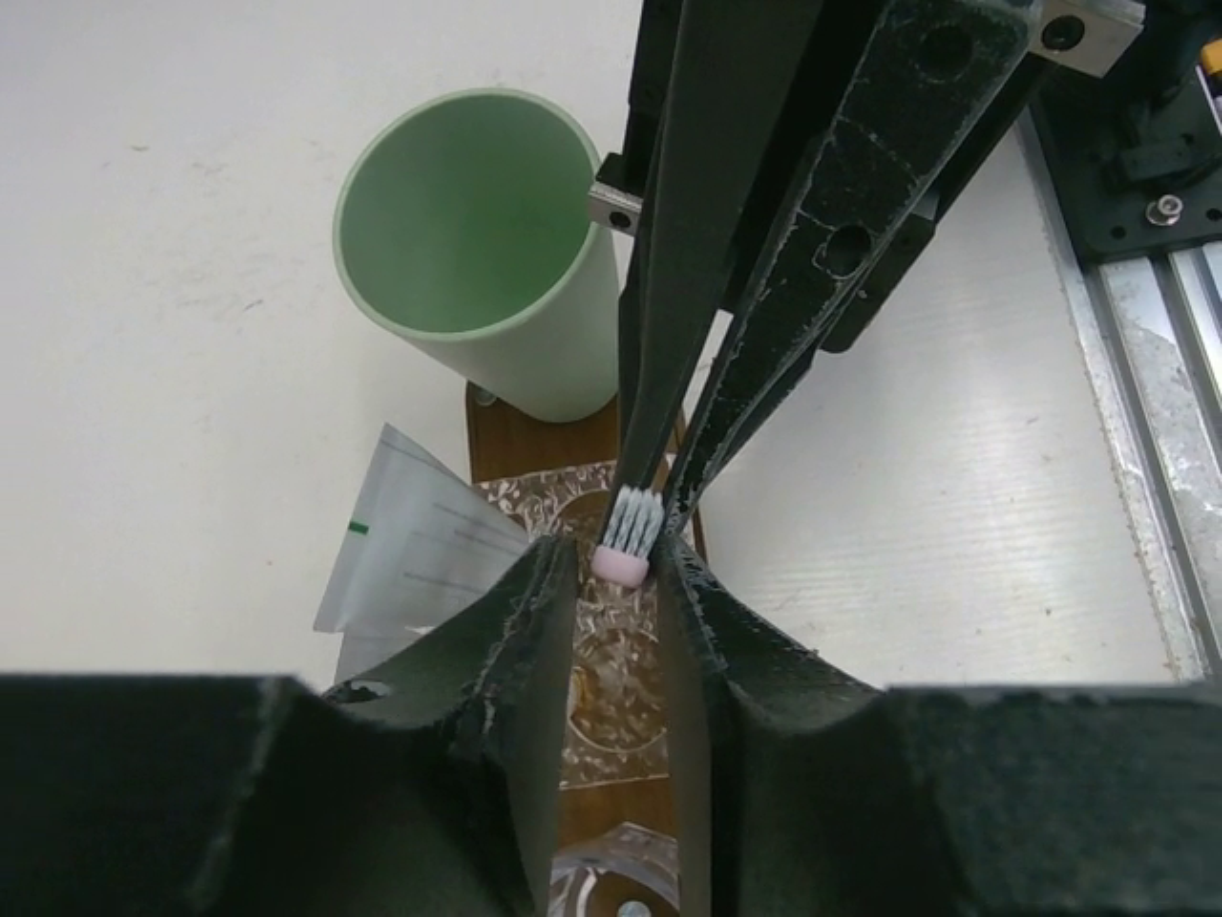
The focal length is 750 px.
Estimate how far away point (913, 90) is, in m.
0.112
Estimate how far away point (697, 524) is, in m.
0.342
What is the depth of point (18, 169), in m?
0.483
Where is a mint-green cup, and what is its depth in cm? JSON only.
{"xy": [472, 253], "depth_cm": 29.2}
